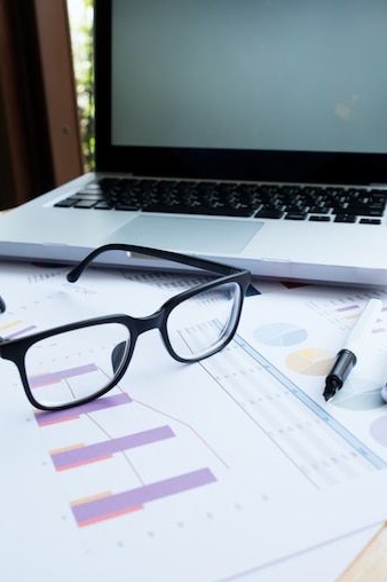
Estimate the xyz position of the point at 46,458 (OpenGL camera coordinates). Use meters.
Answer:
(-0.08, -0.09, -0.34)

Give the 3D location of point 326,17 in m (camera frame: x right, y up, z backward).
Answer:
(0.15, 0.32, -0.70)

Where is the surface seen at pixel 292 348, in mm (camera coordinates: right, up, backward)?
(70, -41, -439)

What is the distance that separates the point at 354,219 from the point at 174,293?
203mm

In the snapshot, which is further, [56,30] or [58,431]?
[56,30]

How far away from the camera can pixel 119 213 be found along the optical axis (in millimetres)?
671

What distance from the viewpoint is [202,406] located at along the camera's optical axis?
375 mm

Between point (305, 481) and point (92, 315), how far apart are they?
0.25 m

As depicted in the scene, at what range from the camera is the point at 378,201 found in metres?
0.66

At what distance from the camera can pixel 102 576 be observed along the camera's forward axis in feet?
0.86

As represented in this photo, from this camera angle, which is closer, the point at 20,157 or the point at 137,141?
the point at 137,141

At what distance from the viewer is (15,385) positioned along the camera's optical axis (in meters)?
0.41

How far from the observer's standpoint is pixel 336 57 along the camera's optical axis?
0.71 meters

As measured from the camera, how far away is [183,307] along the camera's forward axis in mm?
508

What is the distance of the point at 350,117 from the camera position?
0.71m

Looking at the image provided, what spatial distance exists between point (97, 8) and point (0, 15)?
38 cm

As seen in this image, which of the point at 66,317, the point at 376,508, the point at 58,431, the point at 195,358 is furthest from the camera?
the point at 66,317

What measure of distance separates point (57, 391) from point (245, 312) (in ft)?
0.57

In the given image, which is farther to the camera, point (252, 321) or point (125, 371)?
point (252, 321)

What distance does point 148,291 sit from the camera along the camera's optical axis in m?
0.55

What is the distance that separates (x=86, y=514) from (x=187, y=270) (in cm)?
30

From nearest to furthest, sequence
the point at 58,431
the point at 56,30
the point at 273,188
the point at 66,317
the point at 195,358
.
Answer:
the point at 58,431 < the point at 195,358 < the point at 66,317 < the point at 273,188 < the point at 56,30

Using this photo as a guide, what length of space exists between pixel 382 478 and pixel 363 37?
55 centimetres
